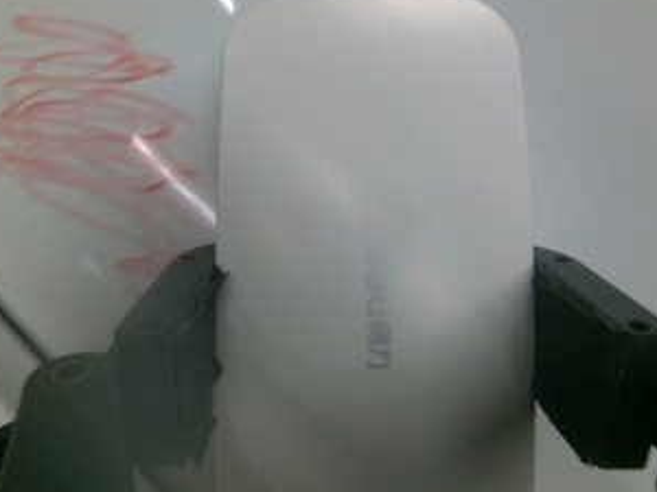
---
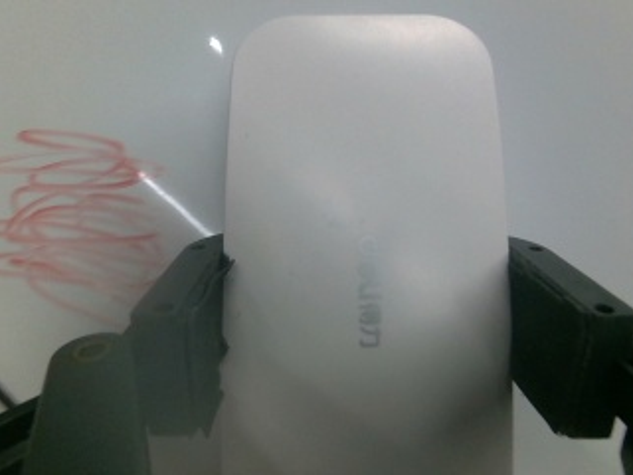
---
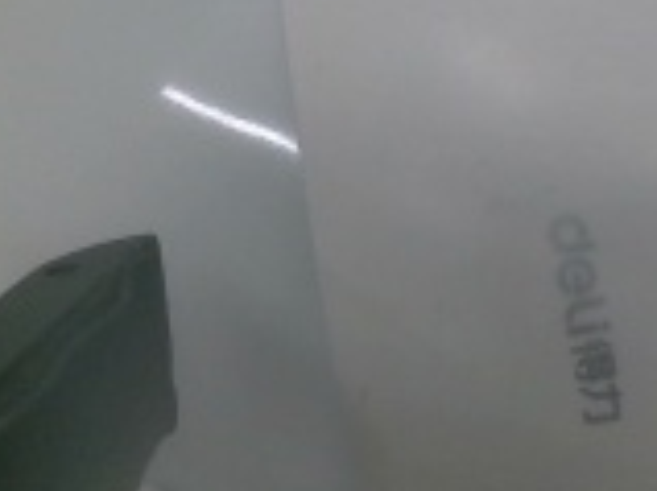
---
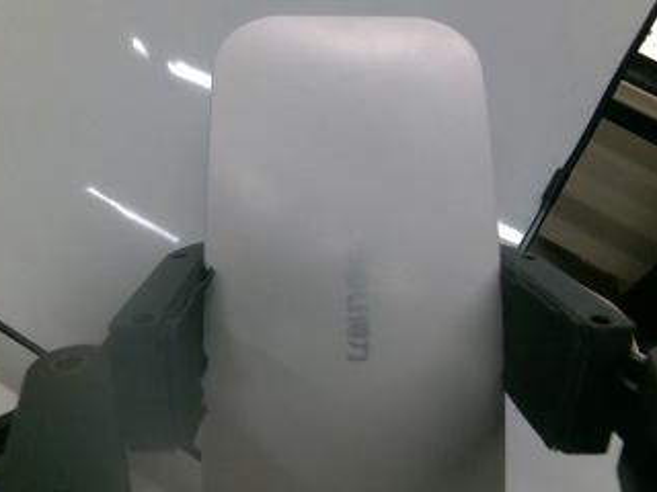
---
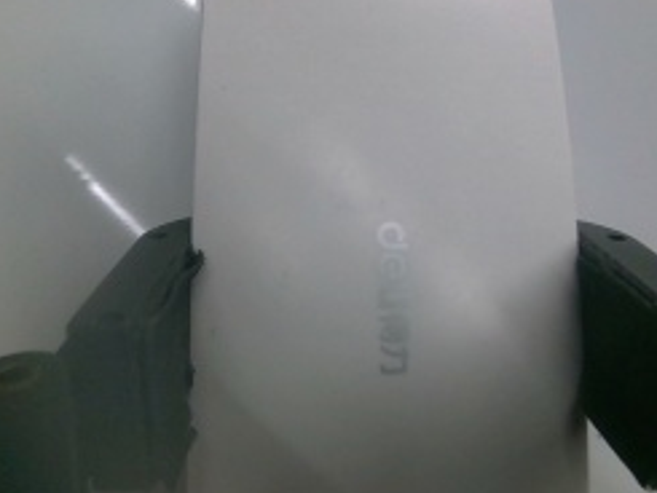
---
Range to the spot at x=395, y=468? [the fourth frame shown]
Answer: 0.083m
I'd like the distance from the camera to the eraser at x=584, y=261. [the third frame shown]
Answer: 0.104m
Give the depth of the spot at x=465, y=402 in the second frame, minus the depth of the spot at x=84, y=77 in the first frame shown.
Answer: -0.042m
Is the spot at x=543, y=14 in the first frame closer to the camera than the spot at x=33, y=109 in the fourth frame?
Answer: yes
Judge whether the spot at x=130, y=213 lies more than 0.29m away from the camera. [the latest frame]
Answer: no
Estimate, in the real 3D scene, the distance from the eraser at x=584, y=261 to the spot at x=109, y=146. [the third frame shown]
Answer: 0.081m
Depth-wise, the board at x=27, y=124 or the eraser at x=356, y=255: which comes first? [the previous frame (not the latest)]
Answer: the eraser
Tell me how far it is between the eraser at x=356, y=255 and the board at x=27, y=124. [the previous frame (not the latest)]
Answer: 0.150m
